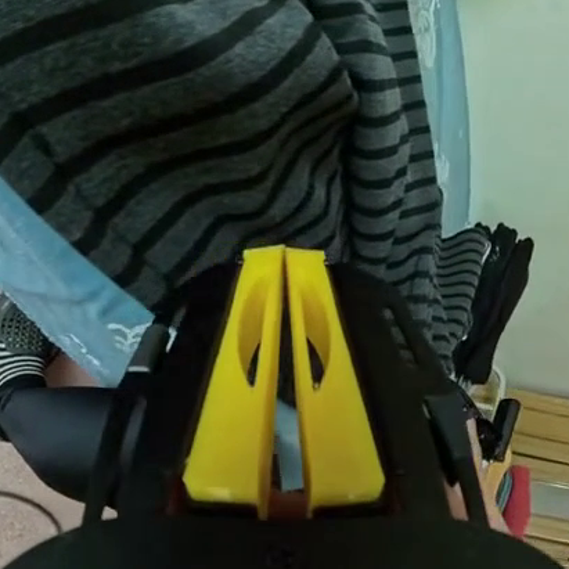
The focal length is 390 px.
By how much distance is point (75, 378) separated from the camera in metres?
0.712

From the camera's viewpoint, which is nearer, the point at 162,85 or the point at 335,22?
the point at 162,85

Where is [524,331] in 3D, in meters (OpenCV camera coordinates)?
(1.181, 0.241, 1.708)

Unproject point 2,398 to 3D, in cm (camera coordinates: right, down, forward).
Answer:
(-50.4, 20.8, 57.2)

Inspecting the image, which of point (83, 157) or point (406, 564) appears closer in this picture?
point (406, 564)

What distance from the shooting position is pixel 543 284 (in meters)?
1.439

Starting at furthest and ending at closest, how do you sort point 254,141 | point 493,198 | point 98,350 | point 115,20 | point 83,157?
1. point 493,198
2. point 98,350
3. point 254,141
4. point 83,157
5. point 115,20

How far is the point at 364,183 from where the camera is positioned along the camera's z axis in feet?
1.151

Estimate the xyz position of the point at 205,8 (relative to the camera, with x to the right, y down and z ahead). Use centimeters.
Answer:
(-3.6, -12.6, 15.0)

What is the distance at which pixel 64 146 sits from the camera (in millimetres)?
143

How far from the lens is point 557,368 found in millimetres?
1798

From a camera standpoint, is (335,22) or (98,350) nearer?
(335,22)

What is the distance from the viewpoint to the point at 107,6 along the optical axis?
11.4 cm

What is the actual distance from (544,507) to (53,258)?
8.021ft

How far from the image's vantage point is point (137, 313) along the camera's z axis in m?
0.241

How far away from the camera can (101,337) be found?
0.933ft

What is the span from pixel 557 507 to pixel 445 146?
6.798ft

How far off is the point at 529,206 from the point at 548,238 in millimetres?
176

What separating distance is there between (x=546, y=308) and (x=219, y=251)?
70.31 inches

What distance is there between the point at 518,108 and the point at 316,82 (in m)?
1.098

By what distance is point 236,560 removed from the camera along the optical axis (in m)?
0.049

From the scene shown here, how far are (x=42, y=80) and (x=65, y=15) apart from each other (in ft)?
0.089

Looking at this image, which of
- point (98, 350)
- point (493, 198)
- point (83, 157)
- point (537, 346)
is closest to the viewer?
point (83, 157)
